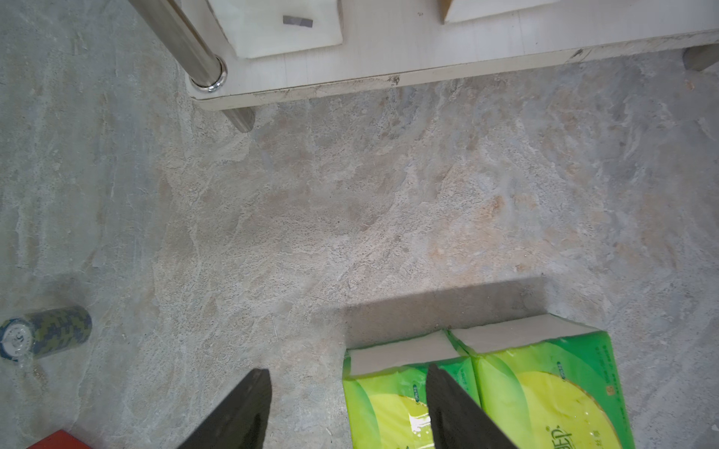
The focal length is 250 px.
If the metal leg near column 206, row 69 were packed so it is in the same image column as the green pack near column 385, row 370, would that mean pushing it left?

No.

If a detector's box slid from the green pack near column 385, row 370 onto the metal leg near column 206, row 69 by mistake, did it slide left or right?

Left.

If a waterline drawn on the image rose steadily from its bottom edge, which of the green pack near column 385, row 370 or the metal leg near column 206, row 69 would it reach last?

The metal leg.

